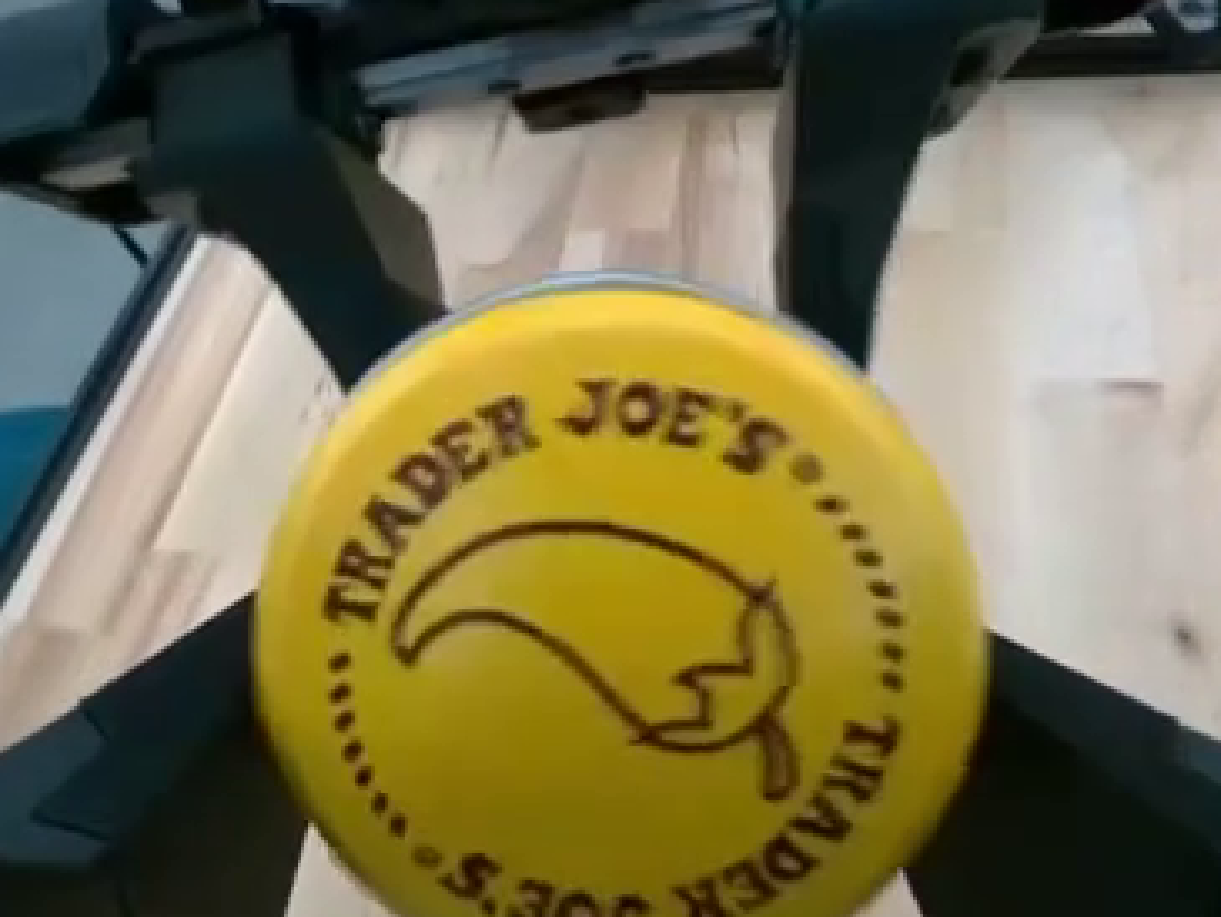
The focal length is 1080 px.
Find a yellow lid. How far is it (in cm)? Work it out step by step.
Position in the image: (627, 644)
Edge pixels: (365, 384), (874, 892)
Apparent size = sqrt((874 - 365)^2 + (892 - 384)^2) = 719 px
Real size ≈ 4.8 cm
Distance = focal length * real size / apparent size = 1080 * 4.8 / 719 = 7.2 cm
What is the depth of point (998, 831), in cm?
8.0
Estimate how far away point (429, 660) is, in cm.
7.2
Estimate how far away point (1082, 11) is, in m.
0.17
